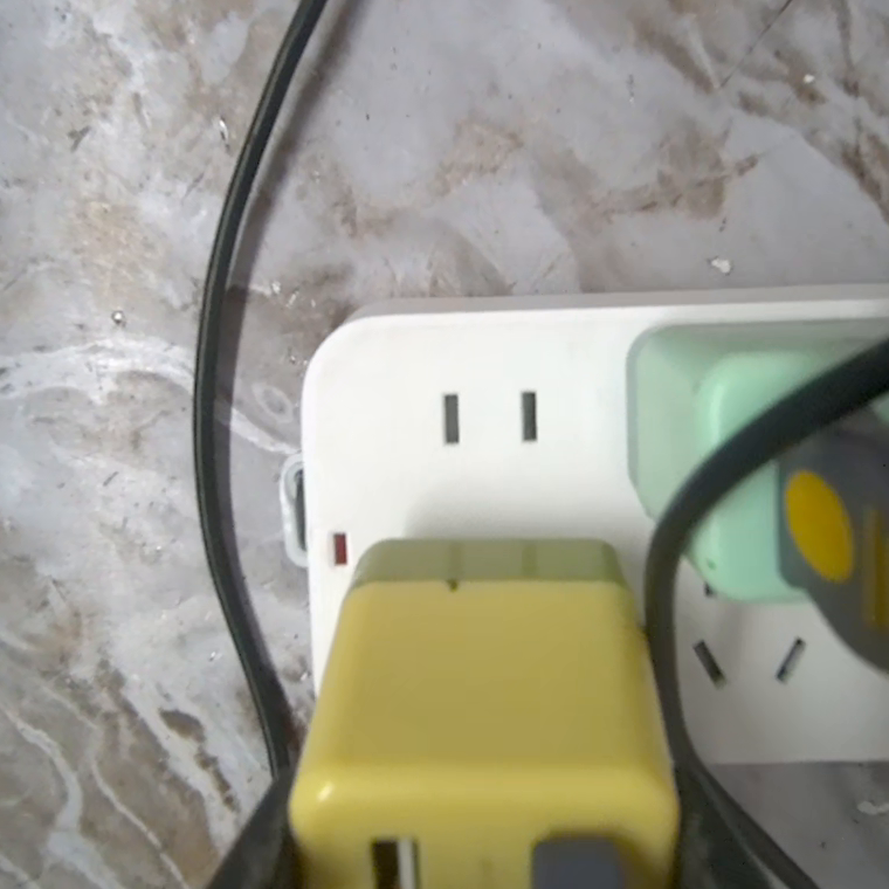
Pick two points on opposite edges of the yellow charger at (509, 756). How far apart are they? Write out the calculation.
True size ≈ 3.6 cm
Opposite edges: (302, 756), (668, 756)
Size in the image = 668 - 302 = 366 px
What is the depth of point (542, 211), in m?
0.153
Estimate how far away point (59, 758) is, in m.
0.164
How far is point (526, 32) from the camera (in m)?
0.150
